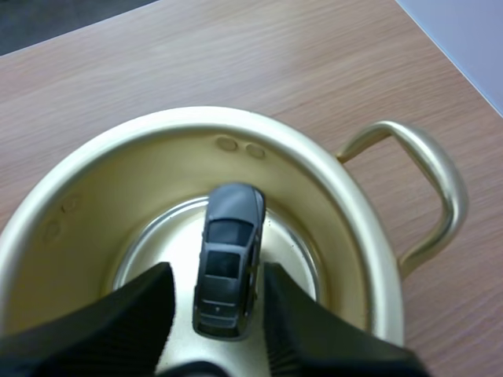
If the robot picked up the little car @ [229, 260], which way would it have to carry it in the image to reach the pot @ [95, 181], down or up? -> Up.
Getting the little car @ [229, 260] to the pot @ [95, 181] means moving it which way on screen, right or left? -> Left.
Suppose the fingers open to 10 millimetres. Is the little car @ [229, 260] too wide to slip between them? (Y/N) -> Y.
